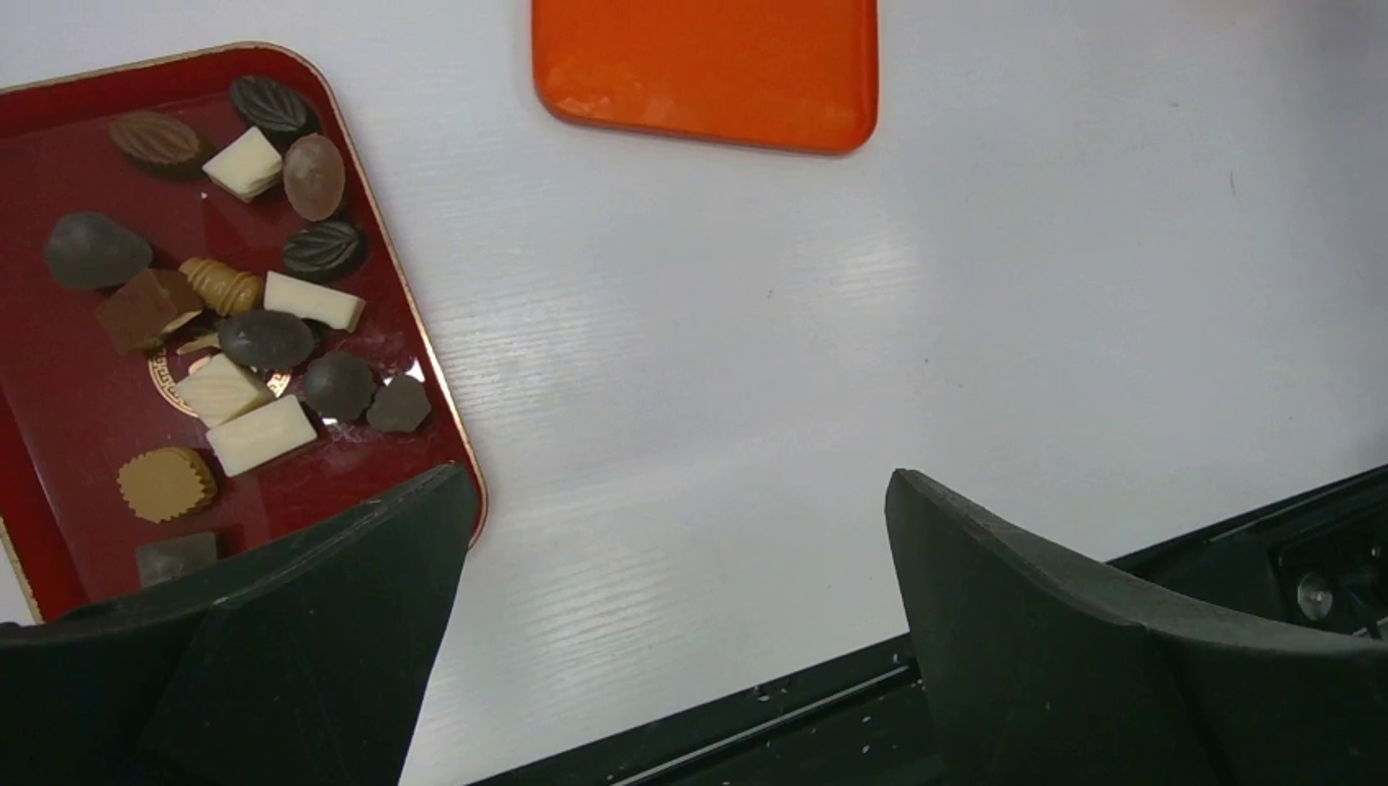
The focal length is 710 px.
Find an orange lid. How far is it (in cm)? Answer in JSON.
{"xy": [704, 66], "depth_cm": 37.2}
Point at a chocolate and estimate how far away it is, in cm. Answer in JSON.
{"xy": [262, 434], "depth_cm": 28.9}
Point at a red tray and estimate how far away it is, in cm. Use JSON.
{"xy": [66, 426], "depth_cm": 28.3}
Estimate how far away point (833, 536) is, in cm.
37.5
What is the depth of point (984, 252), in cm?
41.4
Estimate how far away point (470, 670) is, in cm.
32.2
